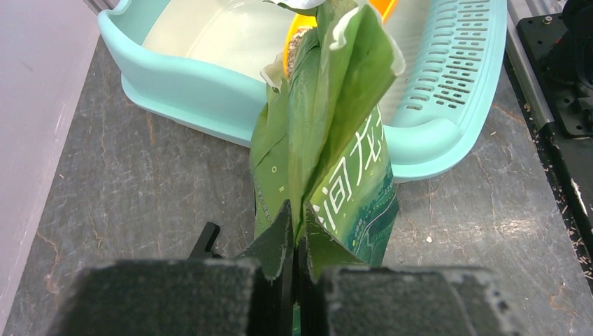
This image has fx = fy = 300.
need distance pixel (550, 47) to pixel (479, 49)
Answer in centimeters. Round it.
19cm
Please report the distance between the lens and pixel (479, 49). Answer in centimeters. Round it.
32cm
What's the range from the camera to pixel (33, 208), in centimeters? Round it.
45cm
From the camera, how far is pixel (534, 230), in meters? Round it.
0.34m
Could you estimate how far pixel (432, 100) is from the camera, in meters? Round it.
0.31m
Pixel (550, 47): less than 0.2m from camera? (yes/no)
no
